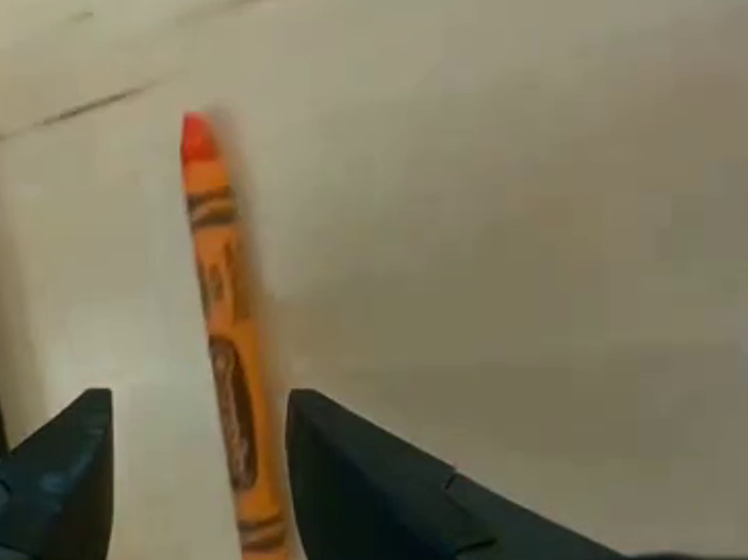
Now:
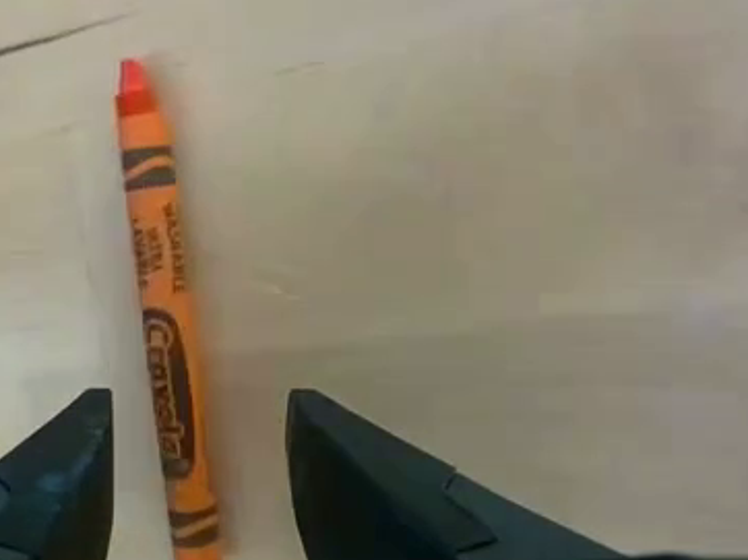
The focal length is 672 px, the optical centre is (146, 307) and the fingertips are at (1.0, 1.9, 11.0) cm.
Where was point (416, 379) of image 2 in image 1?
[465, 402]
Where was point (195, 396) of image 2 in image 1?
[257, 416]
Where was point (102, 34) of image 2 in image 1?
[167, 90]
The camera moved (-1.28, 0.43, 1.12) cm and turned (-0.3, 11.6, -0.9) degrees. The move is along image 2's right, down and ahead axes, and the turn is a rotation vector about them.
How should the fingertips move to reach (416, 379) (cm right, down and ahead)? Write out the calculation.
In image 1: (465, 402)
Lens distortion: small
Without the rotation = (465, 402) rotated by (0.3, -11.6, 0.9) degrees = (309, 396)
Disparity in x = 309 - 416 = -107 px
Pixels from centre = 309 - 146 = 163 px
Depth = (focal length * move right - pixels from centre * move ahead) / disparity = (672 * (-1.28) - 163 * 1.12) / (-107) = (-860.16 - 182.56) / (-107) = -1042.72 / (-107) = 9.7 cm
Right of the camera = (x - centre x) * depth / focal length = (416 - 146) * 9.7 / 672 = 3.9 cm
Down from the camera = (y - centre y) * depth / focal length = (379 - 307) * 9.7 / 672 = 1.0 cm
Offset = (right, down, depth) - fingertips = (3.9, 1.0, 9.7) - (1.0, 1.9, 11.0) = (2.9, -0.9, -1.3) cm
Is that point where the fingertips would close? maybe
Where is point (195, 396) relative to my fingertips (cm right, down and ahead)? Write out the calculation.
In image 1: (257, 416)
Lens distortion: small
Without the rotation = (257, 416) rotated by (0.3, -11.6, 0.9) degrees = (118, 412)
Disparity in x = 118 - 195 = -77 px
Pixels from centre = 118 - 146 = -28 px
Depth = (focal length * move right - pixels from centre * move ahead) / disparity = (672 * (-1.28) - (-28) * 1.12) / (-77) = (-860.16 - (-31.36)) / (-77) = -828.8 / (-77) = 10.8 cm
Right of the camera = (x - centre x) * depth / focal length = (195 - 146) * 10.8 / 672 = 0.8 cm
Down from the camera = (y - centre y) * depth / focal length = (396 - 307) * 10.8 / 672 = 1.4 cm
Offset = (right, down, depth) - fingertips = (0.8, 1.4, 10.8) - (1.0, 1.9, 11.0) = (-0.2, -0.5, -0.2) cm
Is that point where the fingertips would close? yes
